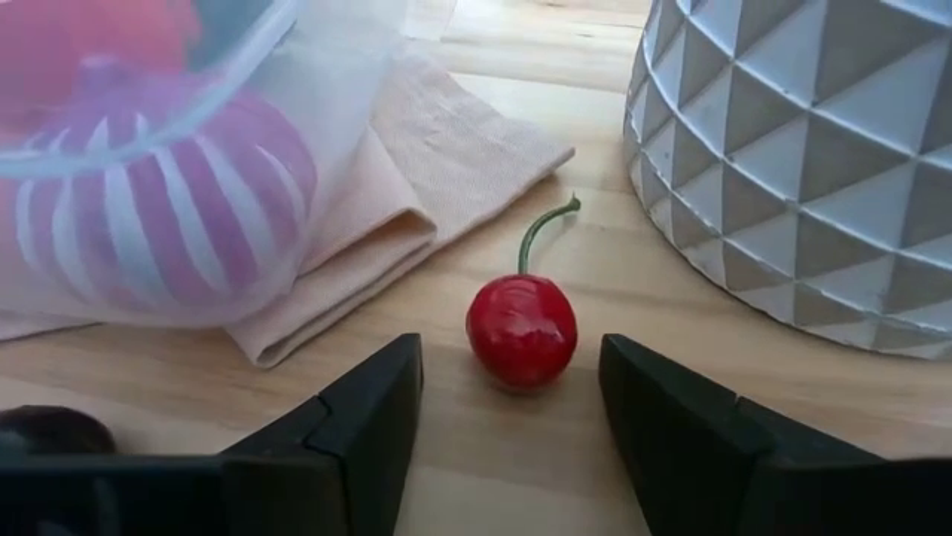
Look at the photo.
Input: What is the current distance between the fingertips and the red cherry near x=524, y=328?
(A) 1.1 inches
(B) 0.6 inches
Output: (B) 0.6 inches
